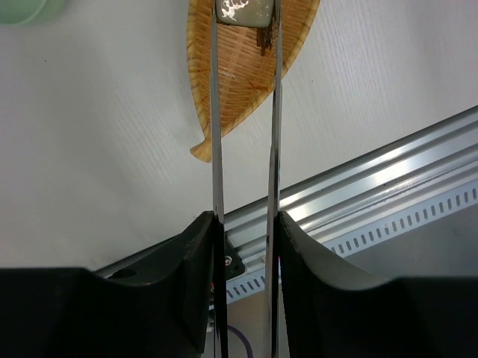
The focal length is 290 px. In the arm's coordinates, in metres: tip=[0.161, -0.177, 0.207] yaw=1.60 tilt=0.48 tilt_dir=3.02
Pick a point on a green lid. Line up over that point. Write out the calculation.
Green lid: pixel (19, 16)
Where the gripper would land: (232, 128)
Error right in the image: about -0.186 m
Error up in the image: about 0.110 m
Image right, in the arm's axes = (cos(yaw), sin(yaw)) = (cos(1.60), sin(1.60)) = (-0.029, 1.000)
Image up, in the arm's axes = (-sin(yaw), cos(yaw)) = (-1.000, -0.029)
Move = error right * image right + error up * image up = -0.186 * (-0.029, 1.000) + 0.110 * (-1.000, -0.029) = (-0.105, -0.189) m
Target = tip + move = (0.161, -0.177) + (-0.105, -0.189) = (0.056, -0.366) m
Distance to move = sqrt((-0.105)^2 + (-0.189)^2) = 0.216 m
Lined up before moving (within 0.02 m)? 0.216 >= 0.02, so no
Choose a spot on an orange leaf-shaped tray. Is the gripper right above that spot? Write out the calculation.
Orange leaf-shaped tray: pixel (246, 72)
Where the gripper would land: (232, 128)
Error right in the image: about 0.015 m
Error up in the image: about 0.061 m
Image right, in the arm's axes = (cos(yaw), sin(yaw)) = (cos(1.60), sin(1.60)) = (-0.029, 1.000)
Image up, in the arm's axes = (-sin(yaw), cos(yaw)) = (-1.000, -0.029)
Move = error right * image right + error up * image up = 0.015 * (-0.029, 1.000) + 0.061 * (-1.000, -0.029) = (-0.061, 0.013) m
Target = tip + move = (0.161, -0.177) + (-0.061, 0.013) = (0.100, -0.164) m
Distance to move = sqrt((-0.061)^2 + 0.013^2) = 0.062 m
Lined up (within 0.02 m)? 0.062 >= 0.02, so no
